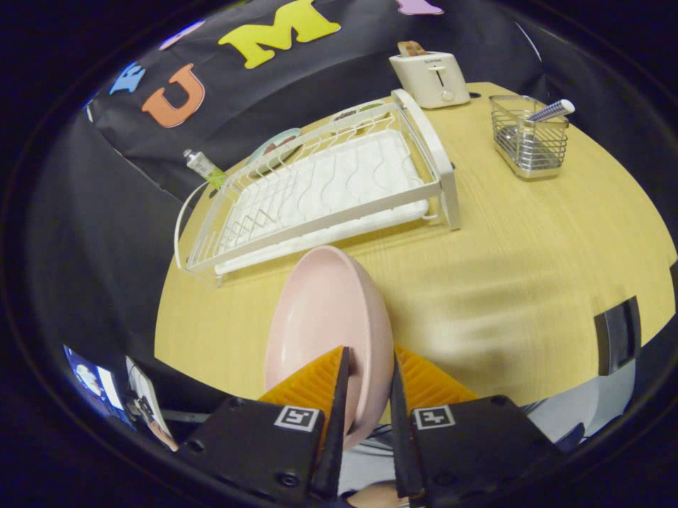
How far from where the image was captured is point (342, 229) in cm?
28.7

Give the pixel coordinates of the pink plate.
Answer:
(328,317)

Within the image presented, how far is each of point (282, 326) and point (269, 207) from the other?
0.865ft

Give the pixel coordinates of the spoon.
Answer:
(552,110)

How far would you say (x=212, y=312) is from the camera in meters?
0.38

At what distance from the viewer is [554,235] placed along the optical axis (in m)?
0.17

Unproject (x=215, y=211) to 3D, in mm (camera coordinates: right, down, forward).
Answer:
(-257, -100, 409)

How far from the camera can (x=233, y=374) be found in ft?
0.94

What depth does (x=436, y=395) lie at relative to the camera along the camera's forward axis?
0.246 feet

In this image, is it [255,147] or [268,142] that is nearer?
[268,142]

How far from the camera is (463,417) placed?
1.94 inches

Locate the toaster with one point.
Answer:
(433, 77)

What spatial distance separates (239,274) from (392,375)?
35.4 cm

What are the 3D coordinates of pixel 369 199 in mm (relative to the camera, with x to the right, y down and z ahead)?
(40, -88, 307)

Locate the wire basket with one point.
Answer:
[531, 137]

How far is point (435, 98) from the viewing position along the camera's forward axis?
1.095ft

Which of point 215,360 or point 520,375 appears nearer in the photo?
point 520,375

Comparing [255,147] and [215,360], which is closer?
[215,360]

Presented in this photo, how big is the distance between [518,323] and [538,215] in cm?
15.3

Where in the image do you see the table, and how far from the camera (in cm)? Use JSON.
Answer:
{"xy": [532, 281], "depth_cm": 16.0}

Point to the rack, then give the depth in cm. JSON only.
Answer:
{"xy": [320, 190], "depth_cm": 37.0}

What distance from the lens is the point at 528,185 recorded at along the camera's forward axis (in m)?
0.21

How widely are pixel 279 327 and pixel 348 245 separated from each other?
144 millimetres
